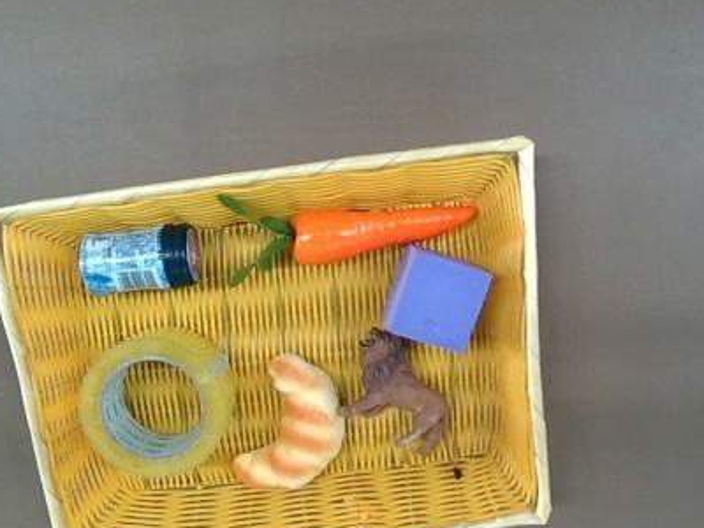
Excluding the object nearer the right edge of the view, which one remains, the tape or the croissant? The tape
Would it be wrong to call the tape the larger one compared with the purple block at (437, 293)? No
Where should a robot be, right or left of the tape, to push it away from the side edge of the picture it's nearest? Left
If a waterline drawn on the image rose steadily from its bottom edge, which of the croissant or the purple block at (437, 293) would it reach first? The croissant
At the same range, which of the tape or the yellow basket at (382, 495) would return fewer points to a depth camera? The tape
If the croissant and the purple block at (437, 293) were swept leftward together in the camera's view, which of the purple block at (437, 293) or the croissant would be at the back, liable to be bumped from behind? The purple block
